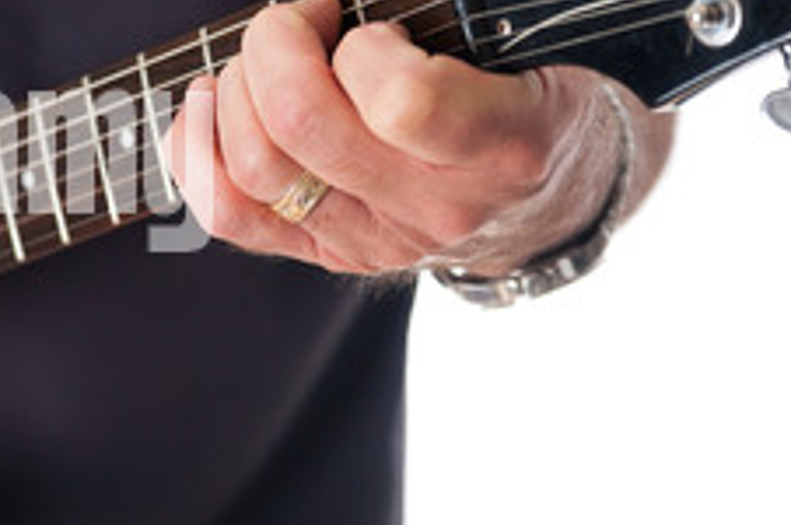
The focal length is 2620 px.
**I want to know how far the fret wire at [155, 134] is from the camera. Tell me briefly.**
The distance from the camera to the fret wire at [155, 134] is 0.844 metres.

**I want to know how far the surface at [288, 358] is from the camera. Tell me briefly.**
The distance from the camera to the surface at [288, 358] is 1.005 metres.

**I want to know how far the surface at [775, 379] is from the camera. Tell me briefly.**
The distance from the camera to the surface at [775, 379] is 1.207 metres.

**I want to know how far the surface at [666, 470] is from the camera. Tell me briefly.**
The distance from the camera to the surface at [666, 470] is 1.227 metres.

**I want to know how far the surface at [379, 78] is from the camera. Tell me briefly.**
The distance from the camera to the surface at [379, 78] is 0.759 metres.

